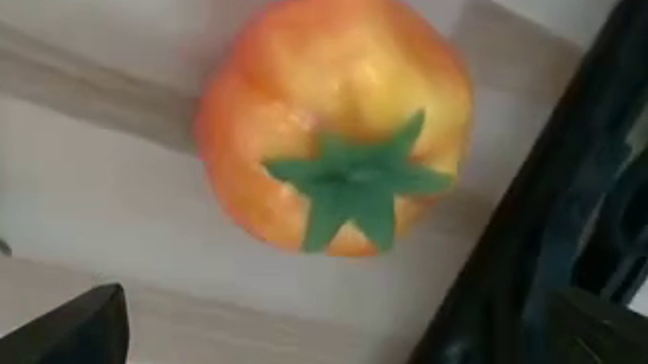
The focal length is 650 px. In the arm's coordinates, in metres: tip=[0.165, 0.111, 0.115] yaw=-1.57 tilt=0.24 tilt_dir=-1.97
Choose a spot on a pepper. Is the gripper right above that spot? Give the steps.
Pepper: pixel (330, 112)
Going straight down, the gripper lands at: (255, 161)
Gap right in the image ≈ 0.020 m
Gap up in the image ≈ 0.012 m
Image right, in the arm's axes = (cos(yaw), sin(yaw)) = (cos(-1.57), sin(-1.57)) = (0.001, -1.000)
Image up, in the arm's axes = (-sin(yaw), cos(yaw)) = (1.000, 0.001)
Move = gap right × image right + gap up × image up = 0.020 × (0.001, -1.000) + 0.012 × (1.000, 0.001) = (0.012, -0.020) m
Target = tip + move = (0.165, 0.111) + (0.012, -0.020) = (0.177, 0.091) m
Distance to move = √(0.012² + (-0.020)²) = 0.023 m
Lined up (within 0.02 m)? 0.023 ≥ 0.02, so no
